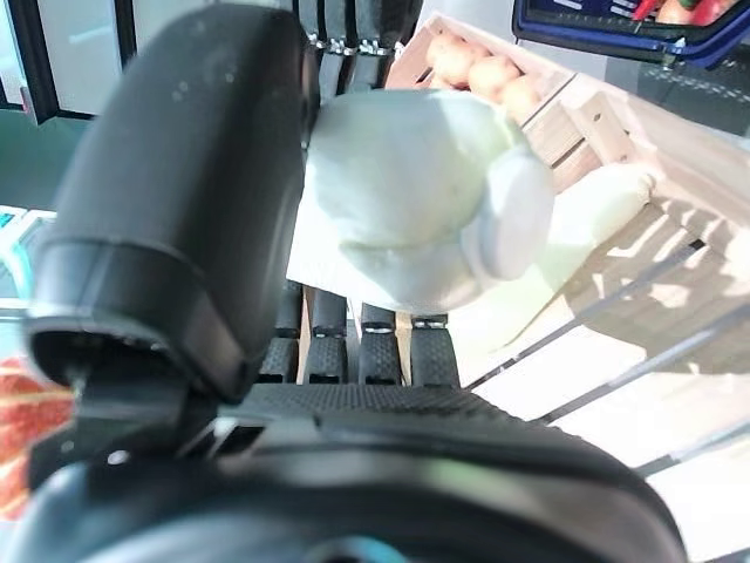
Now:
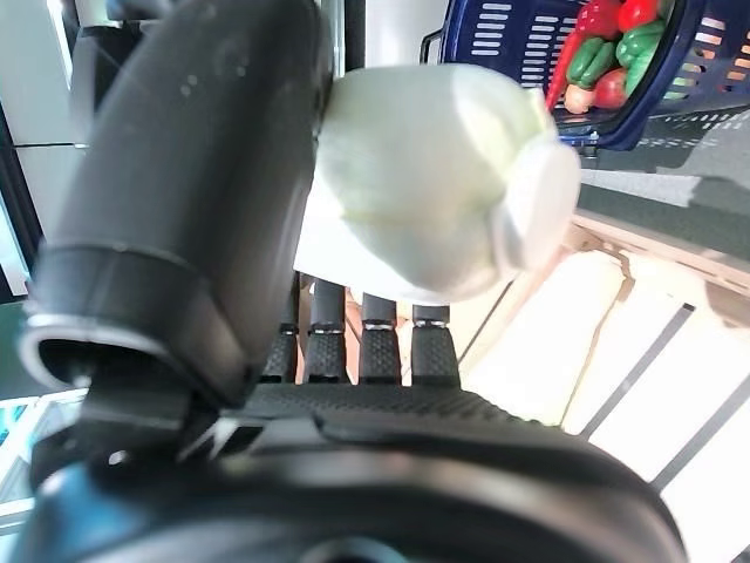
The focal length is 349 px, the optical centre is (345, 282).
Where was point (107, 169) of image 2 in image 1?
moved
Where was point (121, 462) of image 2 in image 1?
on the gripper
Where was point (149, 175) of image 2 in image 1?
moved
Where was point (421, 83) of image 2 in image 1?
moved
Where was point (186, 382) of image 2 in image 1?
on the gripper
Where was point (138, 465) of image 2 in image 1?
on the gripper
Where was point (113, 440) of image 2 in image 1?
on the gripper
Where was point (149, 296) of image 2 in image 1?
on the gripper
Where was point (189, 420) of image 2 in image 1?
on the gripper
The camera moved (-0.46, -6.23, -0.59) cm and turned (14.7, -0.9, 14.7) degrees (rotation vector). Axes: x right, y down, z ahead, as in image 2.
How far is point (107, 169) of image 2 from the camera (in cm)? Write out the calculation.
In image 1: it moved, so can't triangulate
Depth by eye: about 5.3 cm
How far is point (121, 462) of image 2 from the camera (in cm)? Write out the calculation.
In image 1: it moves with the camera, so can't triangulate
Depth by eye: about 5.1 cm
